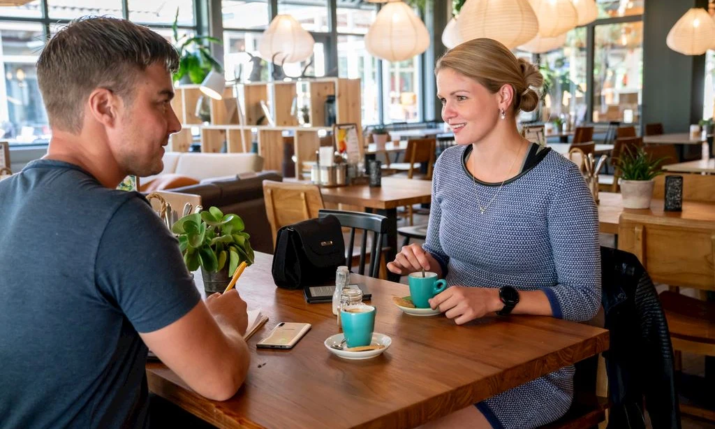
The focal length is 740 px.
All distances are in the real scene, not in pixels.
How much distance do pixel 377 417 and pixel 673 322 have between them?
74.5 inches

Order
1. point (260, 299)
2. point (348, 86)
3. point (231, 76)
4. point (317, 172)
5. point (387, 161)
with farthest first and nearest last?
point (231, 76) → point (387, 161) → point (348, 86) → point (317, 172) → point (260, 299)

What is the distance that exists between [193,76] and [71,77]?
7.75 metres

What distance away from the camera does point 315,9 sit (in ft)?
37.9

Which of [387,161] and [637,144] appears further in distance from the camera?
[387,161]

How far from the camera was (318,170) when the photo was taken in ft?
15.1

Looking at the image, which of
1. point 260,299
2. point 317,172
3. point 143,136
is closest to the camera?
point 143,136

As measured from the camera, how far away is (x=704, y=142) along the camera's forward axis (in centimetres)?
828

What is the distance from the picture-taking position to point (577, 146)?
6.41m

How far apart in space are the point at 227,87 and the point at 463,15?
3864 millimetres

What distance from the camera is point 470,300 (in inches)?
64.2

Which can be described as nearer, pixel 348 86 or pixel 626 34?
pixel 348 86

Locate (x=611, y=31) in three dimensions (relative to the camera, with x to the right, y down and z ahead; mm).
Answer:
(4059, -2920, 11828)

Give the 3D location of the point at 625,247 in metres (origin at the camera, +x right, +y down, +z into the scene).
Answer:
(0.97, 0.12, 2.68)

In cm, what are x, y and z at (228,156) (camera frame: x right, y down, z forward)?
(-117, -52, 672)

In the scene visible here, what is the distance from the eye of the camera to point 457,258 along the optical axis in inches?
83.3

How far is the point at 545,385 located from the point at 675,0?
419 inches

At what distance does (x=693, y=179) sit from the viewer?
3557 millimetres

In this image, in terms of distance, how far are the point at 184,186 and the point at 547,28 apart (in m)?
3.03

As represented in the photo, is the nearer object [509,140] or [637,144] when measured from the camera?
[509,140]

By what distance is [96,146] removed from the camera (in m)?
1.23

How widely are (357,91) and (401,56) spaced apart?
920 millimetres

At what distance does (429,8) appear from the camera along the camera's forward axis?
41.7ft
